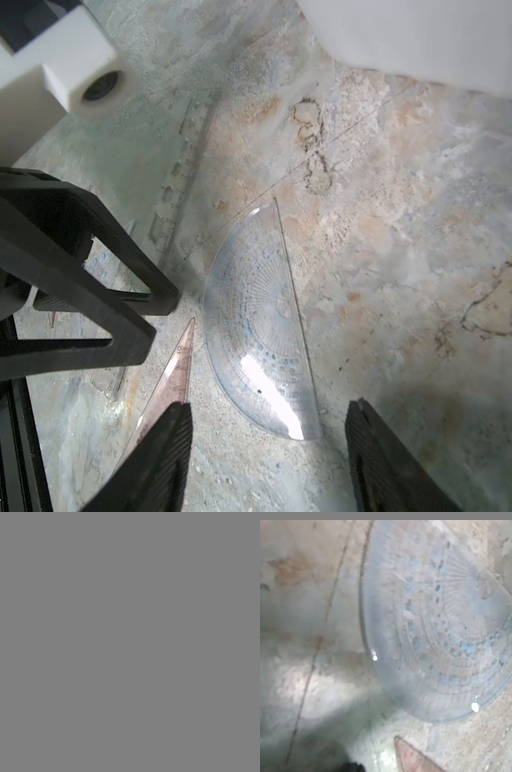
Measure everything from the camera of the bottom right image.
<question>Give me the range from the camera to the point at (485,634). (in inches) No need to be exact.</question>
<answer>5 inches</answer>
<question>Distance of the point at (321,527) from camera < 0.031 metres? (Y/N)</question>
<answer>N</answer>
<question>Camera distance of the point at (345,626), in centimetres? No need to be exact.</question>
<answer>9 centimetres</answer>
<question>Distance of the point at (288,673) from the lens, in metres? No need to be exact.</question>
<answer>0.08 metres</answer>
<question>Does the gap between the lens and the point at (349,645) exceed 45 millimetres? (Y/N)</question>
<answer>Y</answer>
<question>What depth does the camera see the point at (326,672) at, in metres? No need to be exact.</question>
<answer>0.09 metres</answer>
